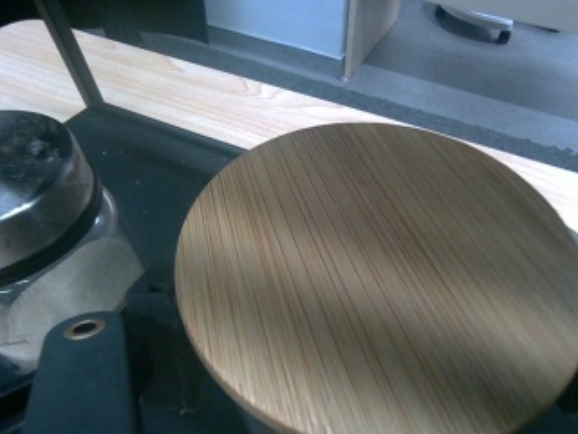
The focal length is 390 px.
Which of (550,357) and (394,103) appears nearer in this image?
(550,357)

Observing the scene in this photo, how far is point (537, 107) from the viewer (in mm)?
1392

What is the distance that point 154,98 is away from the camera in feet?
1.028

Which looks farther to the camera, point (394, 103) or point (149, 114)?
point (394, 103)

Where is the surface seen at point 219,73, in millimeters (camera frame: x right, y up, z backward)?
(-58, 121, -337)

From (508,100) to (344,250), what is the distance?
5.402ft

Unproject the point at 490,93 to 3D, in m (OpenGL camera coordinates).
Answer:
(0.785, 0.483, -1.459)

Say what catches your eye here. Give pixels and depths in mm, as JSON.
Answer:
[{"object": "metal-lidded jar", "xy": [15, 208], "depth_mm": 92}, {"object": "bamboo lid", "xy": [383, 279], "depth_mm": 68}]

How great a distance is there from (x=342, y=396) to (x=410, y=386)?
0.034ft

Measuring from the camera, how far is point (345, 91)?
4.835 feet

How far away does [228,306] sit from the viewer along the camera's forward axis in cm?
6.7

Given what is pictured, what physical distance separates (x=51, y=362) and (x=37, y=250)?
0.046 m

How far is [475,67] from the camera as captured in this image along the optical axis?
157.5cm

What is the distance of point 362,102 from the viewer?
1.426 metres

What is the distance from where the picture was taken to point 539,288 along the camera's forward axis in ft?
0.210

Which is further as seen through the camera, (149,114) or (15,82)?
(15,82)

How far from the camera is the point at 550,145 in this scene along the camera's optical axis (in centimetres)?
125.6
